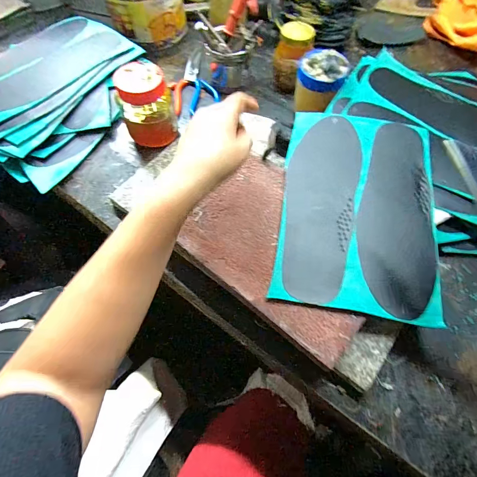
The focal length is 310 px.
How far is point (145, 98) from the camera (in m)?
0.443
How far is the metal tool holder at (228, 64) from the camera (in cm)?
55.7
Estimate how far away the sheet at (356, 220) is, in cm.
39.3
